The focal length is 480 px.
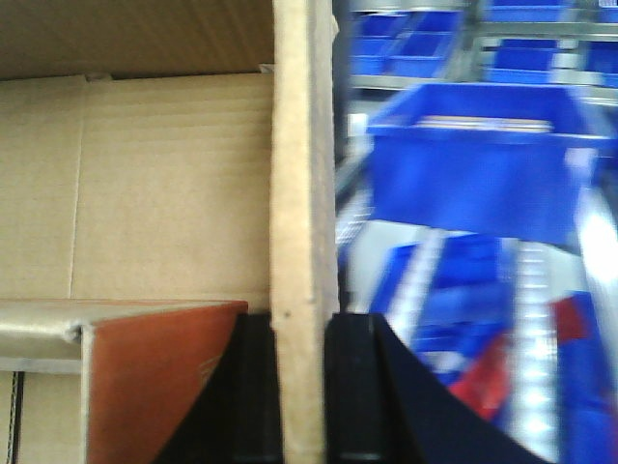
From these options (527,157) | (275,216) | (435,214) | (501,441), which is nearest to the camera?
(501,441)

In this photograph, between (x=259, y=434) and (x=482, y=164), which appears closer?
(x=259, y=434)

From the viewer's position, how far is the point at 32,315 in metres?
0.125

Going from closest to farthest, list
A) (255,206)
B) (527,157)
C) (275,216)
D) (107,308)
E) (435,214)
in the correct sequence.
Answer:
(275,216)
(107,308)
(255,206)
(527,157)
(435,214)

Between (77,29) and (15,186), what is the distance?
118 millimetres

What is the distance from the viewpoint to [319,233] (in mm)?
98

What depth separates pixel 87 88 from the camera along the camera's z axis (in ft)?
0.991

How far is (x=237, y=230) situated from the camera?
28.0cm

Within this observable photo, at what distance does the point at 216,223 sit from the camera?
0.924 feet

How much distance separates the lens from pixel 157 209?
28.7cm

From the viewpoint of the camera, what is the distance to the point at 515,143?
0.655 m

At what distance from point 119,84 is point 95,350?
8.84 inches

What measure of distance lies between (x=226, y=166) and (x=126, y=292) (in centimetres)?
9.2

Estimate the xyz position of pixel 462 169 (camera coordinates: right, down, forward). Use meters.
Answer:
(0.230, -0.070, 0.706)

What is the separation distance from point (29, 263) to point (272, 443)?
271mm

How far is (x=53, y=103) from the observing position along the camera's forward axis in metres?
0.306

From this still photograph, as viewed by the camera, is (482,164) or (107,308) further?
(482,164)

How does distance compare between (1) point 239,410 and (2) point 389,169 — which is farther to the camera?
(2) point 389,169

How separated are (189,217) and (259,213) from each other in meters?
0.042

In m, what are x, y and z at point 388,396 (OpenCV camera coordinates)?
(0.014, 0.031, 0.082)

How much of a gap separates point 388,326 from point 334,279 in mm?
24

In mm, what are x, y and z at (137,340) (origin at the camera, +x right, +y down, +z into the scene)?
(-44, 33, 128)

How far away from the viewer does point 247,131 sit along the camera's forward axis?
28.7 centimetres
